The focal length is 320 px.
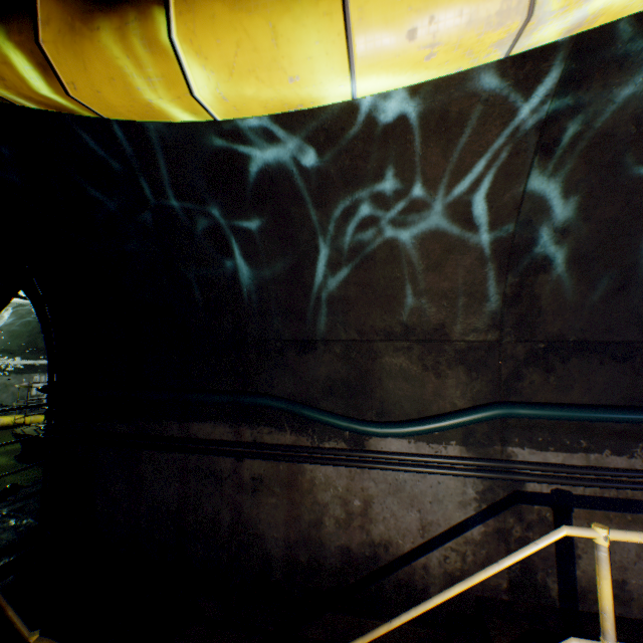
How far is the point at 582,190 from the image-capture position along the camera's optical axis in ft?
7.77

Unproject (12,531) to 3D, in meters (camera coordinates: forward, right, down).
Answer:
(3.74, -3.59, 2.45)

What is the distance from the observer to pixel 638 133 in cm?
208

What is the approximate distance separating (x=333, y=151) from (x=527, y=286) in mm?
2003

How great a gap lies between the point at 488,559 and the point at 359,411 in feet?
5.54

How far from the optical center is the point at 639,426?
108 inches

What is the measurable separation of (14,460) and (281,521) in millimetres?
9964

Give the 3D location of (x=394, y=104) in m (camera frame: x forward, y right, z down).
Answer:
(2.11, 0.48, -1.42)

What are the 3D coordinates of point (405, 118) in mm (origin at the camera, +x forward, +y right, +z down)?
(2166, 565, -1371)

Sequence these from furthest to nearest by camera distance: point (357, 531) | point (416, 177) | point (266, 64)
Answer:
point (357, 531) → point (416, 177) → point (266, 64)

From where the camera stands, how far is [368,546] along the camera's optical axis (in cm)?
307

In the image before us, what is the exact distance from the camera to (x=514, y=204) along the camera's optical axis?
250 cm

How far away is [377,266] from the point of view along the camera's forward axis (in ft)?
9.70

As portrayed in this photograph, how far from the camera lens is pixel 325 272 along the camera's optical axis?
307 cm

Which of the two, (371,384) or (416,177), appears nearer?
(416,177)

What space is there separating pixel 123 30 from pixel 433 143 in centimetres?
195

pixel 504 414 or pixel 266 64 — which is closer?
pixel 266 64

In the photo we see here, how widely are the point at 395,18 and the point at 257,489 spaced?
3.67 m

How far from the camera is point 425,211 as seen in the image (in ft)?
8.64

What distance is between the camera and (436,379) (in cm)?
307

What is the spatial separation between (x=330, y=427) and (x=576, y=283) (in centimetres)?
255

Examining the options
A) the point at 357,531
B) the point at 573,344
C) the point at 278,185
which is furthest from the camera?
the point at 357,531

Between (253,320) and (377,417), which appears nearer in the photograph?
(377,417)
